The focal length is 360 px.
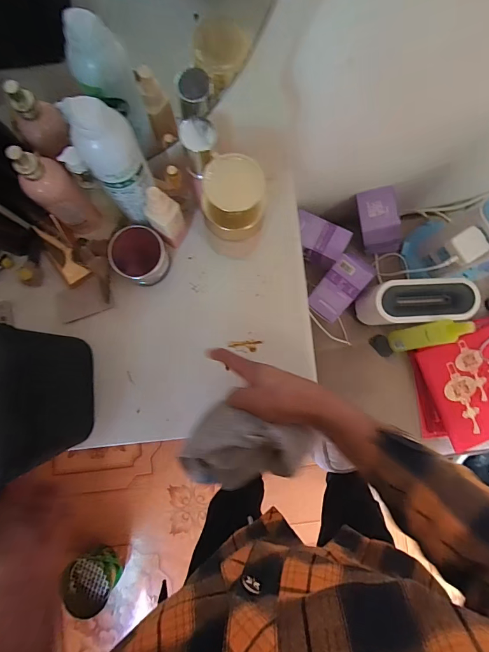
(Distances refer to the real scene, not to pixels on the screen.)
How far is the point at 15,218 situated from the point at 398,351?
0.769 m

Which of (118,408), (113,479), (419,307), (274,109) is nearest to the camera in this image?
(274,109)

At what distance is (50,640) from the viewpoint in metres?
0.377

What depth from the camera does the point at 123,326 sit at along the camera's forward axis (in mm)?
556

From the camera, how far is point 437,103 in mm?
821

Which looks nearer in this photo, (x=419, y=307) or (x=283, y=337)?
(x=283, y=337)

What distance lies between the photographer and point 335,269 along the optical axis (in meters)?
0.717

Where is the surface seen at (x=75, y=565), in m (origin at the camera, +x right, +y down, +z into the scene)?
(-0.551, 0.779, 1.182)

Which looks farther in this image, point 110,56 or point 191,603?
point 110,56

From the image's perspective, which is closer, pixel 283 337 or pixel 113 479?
pixel 283 337

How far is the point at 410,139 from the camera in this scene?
2.867 feet

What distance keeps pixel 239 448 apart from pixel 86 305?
0.330m

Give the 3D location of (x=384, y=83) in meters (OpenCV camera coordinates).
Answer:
(0.317, -0.548, 0.818)

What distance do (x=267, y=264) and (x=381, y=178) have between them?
0.560m

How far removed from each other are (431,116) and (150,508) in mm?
1460

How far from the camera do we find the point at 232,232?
1.528 feet

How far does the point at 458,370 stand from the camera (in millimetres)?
776

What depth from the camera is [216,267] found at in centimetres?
56.5

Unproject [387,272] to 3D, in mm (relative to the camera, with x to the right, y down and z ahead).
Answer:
(327, -122, 831)

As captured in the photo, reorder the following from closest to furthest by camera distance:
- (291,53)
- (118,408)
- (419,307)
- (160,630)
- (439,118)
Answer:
(160,630) < (291,53) < (118,408) < (419,307) < (439,118)

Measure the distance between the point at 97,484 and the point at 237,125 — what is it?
4.220ft

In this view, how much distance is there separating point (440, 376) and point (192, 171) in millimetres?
661

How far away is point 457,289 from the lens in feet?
2.290
